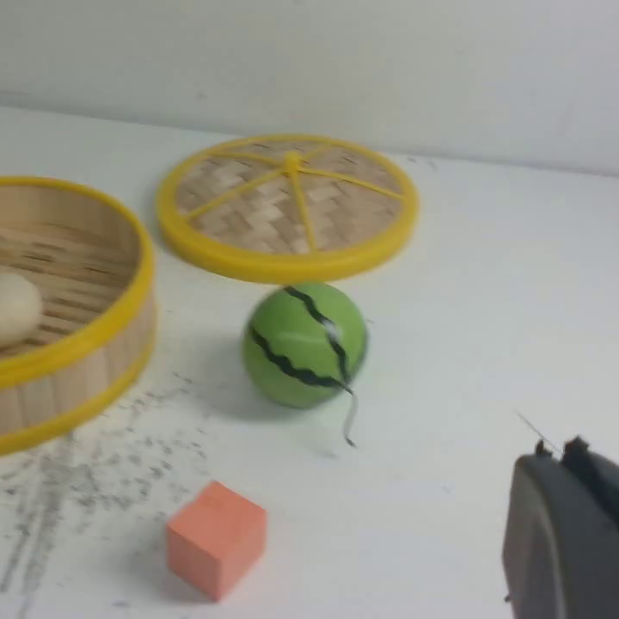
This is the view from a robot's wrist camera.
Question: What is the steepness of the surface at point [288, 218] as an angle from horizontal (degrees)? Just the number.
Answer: 13

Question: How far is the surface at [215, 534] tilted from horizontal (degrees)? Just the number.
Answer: 2

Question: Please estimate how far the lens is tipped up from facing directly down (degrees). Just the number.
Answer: 53

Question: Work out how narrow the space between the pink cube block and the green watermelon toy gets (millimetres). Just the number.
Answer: 80

